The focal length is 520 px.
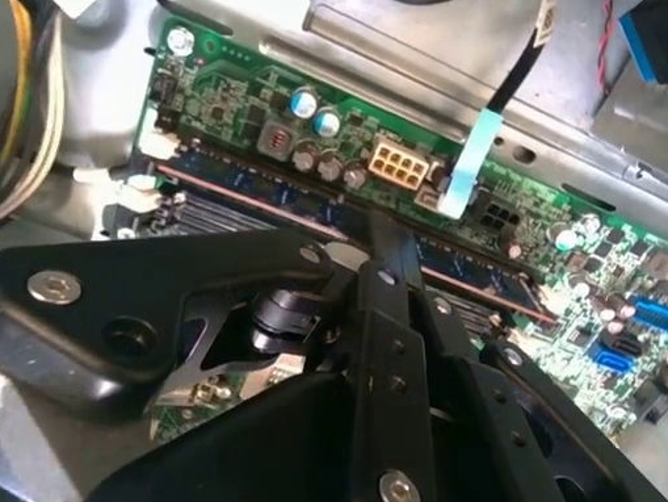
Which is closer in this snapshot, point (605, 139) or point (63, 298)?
point (63, 298)

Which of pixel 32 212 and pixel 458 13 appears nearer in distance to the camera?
pixel 458 13

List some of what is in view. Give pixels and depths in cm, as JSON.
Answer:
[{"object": "ram", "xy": [480, 271], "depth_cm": 18.8}]

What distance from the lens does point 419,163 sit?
170 mm

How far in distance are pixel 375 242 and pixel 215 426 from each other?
0.263 ft

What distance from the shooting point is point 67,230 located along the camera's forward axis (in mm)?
207

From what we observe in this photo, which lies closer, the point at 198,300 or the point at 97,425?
the point at 97,425

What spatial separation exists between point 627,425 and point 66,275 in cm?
25.4

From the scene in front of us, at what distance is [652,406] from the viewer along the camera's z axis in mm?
219

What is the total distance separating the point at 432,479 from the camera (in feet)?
0.215

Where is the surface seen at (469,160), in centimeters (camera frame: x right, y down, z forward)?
(4.4, -2.9, 16.6)

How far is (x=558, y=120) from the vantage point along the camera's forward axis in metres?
0.190

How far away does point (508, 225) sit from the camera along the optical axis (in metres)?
0.181

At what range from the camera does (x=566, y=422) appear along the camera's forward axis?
9.6 cm

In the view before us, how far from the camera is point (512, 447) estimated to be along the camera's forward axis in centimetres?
7.6

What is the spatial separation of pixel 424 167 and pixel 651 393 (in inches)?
5.95

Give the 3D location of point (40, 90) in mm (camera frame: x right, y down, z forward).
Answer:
(-97, -53, 177)

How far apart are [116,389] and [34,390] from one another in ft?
0.036
